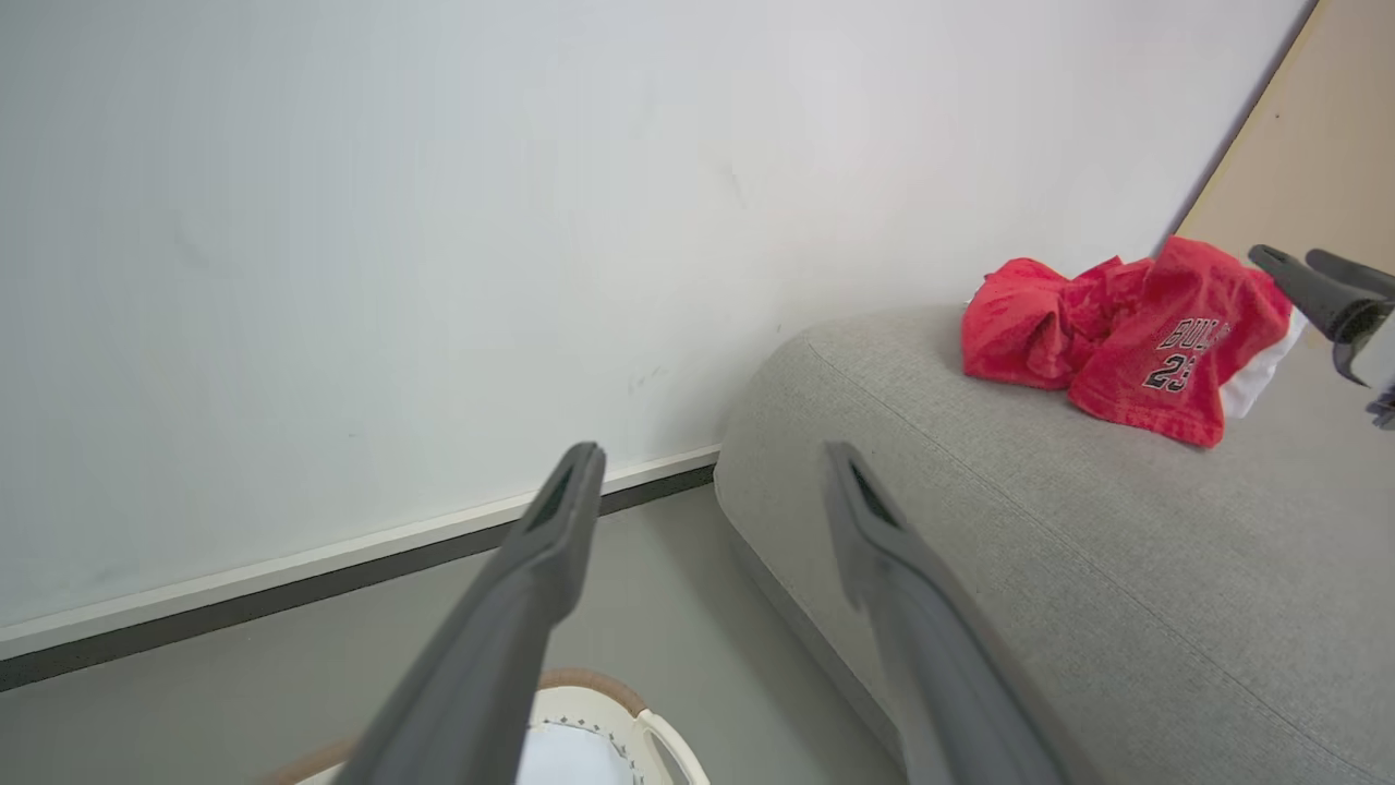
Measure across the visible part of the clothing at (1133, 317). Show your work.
Real size ≈ 12.5 cm
Opposite edges: (1101, 418), (1153, 260)
Apparent size = sqrt((1153 - 1101)^2 + (418 - 260)^2) = 166 px
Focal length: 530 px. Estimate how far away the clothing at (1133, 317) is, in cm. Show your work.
Depth = focal length * real size / apparent size = 530 * 12.5 / 166 = 39.9 cm
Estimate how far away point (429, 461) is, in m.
0.530
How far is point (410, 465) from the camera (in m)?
0.520
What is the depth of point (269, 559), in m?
0.491
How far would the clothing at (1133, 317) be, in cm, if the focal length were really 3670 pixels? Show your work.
Depth = focal length * real size / apparent size = 3670 * 12.5 / 166 = 276.4 cm
